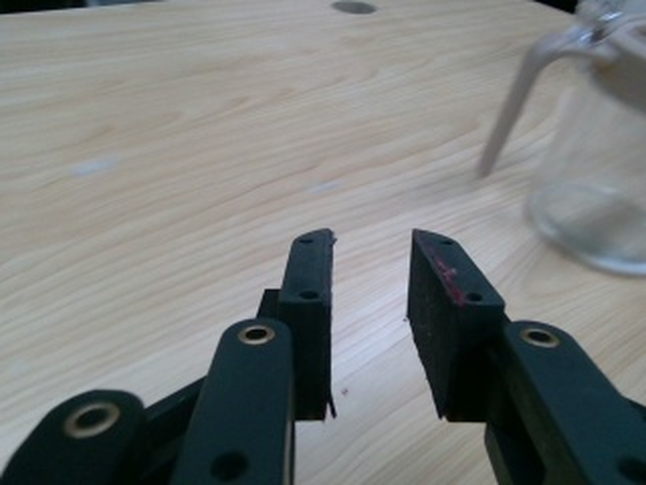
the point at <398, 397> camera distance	0.155 metres
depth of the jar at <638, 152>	0.173 metres
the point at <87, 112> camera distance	0.282 metres
